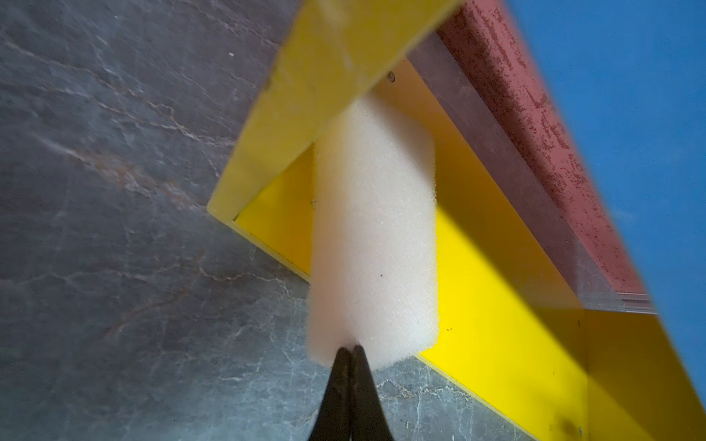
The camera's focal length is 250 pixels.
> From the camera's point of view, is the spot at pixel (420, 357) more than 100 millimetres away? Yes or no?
yes
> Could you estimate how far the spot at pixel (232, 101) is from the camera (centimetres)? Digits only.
14.0
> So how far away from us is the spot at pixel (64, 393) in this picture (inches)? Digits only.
3.5
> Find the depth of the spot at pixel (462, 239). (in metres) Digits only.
0.230
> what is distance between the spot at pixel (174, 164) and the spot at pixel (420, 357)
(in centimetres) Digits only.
19.2
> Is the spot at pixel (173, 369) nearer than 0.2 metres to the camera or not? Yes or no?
yes
